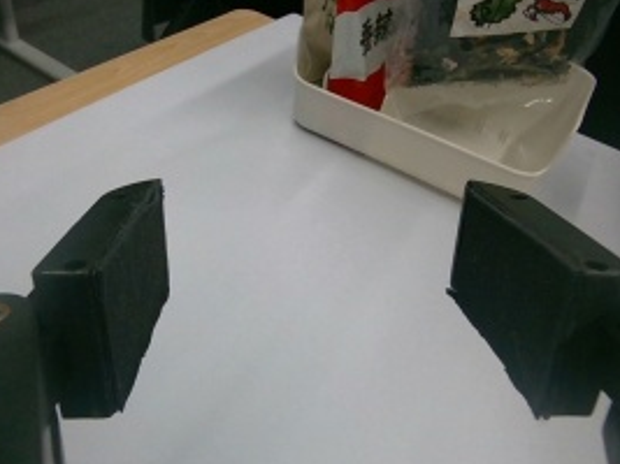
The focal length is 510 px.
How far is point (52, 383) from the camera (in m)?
0.07
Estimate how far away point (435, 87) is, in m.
0.44
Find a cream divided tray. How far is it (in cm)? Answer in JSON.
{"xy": [456, 119], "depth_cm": 51.0}
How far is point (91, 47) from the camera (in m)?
1.84
